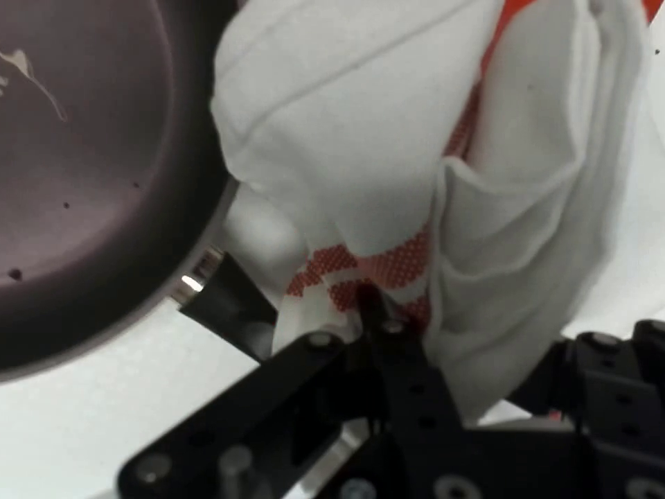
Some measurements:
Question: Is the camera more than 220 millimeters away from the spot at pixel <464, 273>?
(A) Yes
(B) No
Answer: (B) No

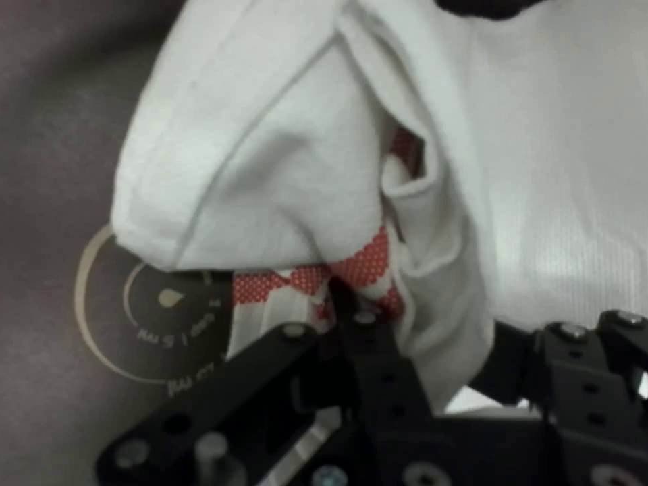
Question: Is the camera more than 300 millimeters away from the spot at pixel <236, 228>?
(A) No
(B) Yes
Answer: (A) No

